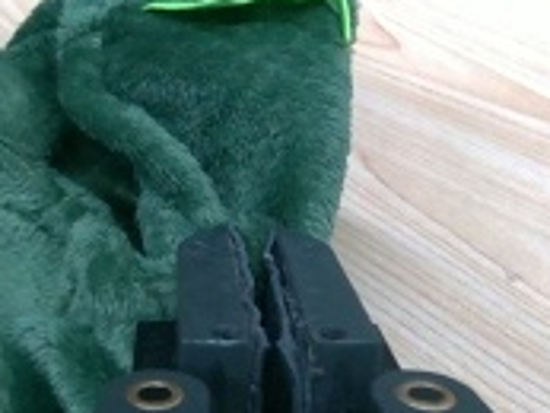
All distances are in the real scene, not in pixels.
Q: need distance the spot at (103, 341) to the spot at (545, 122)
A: about 0.176 metres
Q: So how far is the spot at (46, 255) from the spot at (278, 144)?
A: about 0.050 metres
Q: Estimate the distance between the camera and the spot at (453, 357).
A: about 0.183 metres
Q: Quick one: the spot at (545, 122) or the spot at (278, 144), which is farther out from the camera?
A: the spot at (545, 122)
